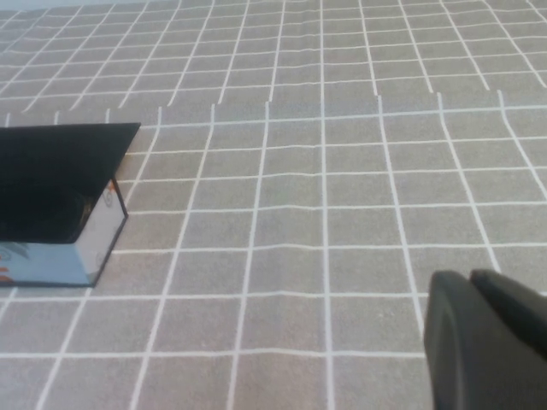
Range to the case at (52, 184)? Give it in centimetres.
Somewhere near 33.7 centimetres.
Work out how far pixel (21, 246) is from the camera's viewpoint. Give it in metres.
Close to 0.302 metres.
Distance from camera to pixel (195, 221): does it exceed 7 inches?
yes
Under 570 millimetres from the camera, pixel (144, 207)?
yes
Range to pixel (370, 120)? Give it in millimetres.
432 millimetres or so.
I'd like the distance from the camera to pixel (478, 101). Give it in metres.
Somewhere near 0.437 metres.
